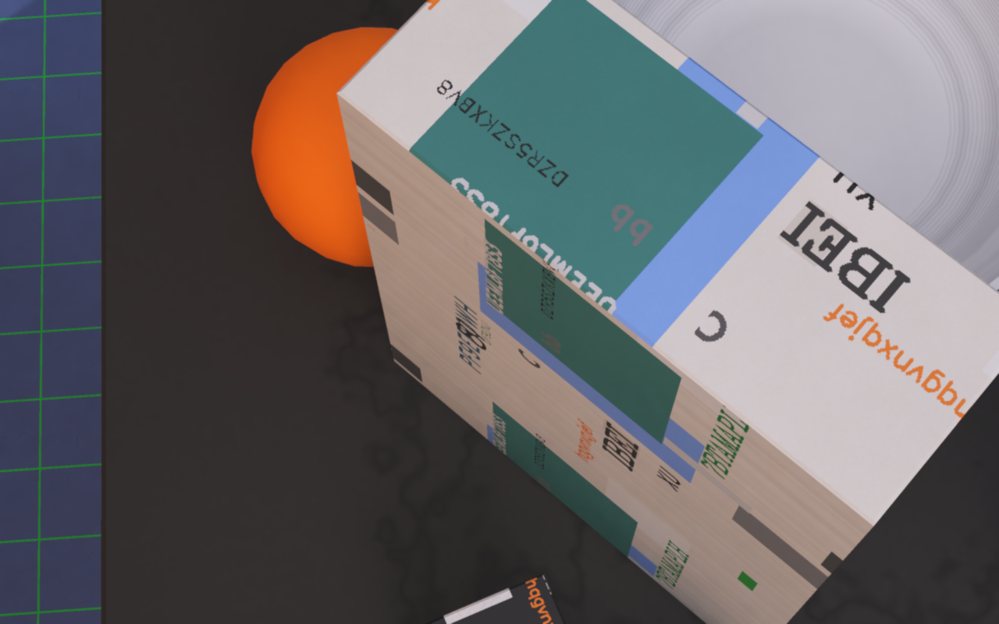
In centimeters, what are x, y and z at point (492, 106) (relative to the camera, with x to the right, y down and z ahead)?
(-0.2, -4.5, 40.5)

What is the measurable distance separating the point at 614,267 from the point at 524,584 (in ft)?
0.558

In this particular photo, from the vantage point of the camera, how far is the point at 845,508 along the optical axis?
1.244 ft

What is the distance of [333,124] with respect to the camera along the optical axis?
1.812 feet

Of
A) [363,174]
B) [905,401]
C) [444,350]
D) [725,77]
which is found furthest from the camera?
[725,77]

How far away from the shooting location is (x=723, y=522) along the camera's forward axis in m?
0.459

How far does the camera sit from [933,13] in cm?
63.0

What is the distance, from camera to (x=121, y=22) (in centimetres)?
64.1

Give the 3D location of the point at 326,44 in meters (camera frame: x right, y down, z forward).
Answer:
(-0.054, -0.083, 0.569)

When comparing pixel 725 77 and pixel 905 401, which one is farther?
pixel 725 77

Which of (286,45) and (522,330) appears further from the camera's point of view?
(286,45)

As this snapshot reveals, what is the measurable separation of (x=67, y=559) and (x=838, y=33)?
3.332 feet

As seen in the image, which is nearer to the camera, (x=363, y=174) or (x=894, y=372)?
(x=894, y=372)

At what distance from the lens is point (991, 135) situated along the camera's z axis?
61.2 cm

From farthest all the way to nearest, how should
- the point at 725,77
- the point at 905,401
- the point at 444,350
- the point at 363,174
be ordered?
the point at 725,77, the point at 444,350, the point at 363,174, the point at 905,401

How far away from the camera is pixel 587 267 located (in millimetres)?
393

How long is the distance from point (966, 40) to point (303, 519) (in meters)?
0.275

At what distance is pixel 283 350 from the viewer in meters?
0.602

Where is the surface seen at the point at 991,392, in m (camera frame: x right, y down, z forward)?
(0.160, 0.026, 0.596)

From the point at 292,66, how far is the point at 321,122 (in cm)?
2.7

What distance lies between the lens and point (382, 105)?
1.329ft

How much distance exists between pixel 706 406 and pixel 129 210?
0.287m

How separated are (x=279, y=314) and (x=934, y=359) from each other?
275mm
